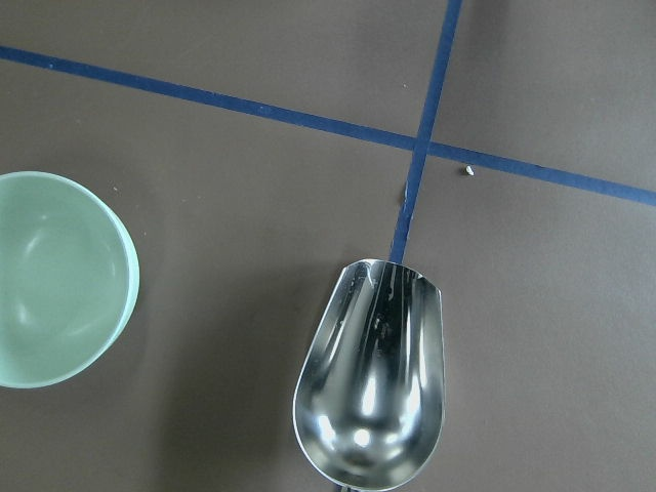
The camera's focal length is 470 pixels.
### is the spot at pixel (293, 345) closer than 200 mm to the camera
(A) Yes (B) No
B

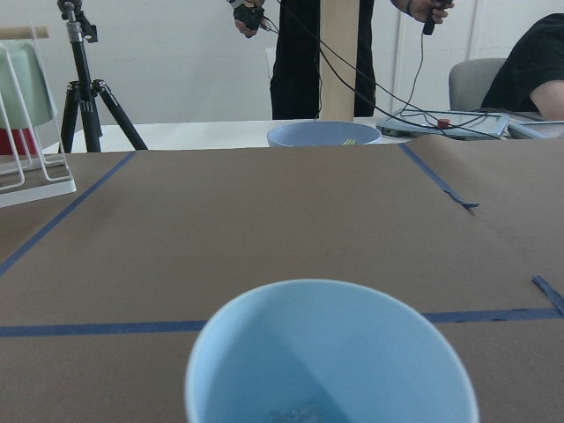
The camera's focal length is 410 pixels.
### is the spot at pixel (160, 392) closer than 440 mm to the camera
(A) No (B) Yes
B

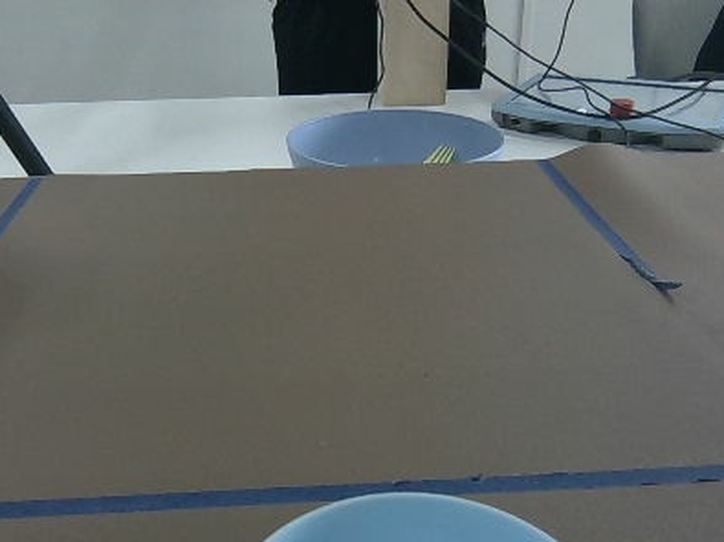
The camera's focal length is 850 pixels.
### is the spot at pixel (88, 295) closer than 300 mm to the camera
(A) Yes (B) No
B

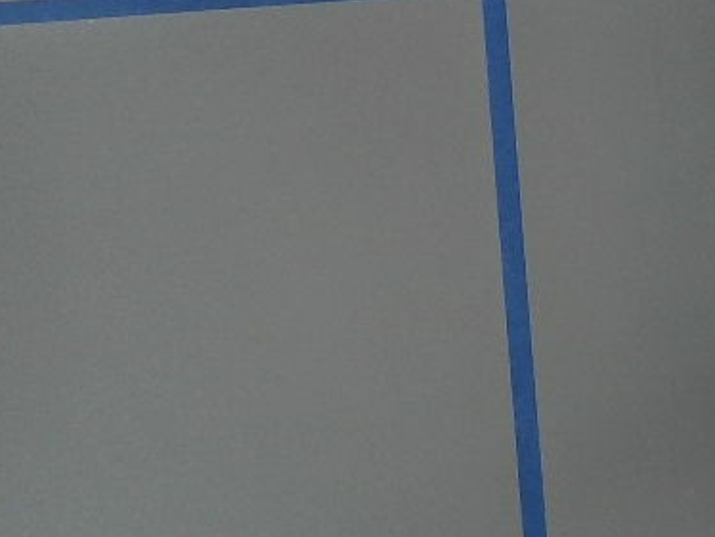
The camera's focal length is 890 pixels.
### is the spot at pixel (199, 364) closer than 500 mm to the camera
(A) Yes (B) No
A

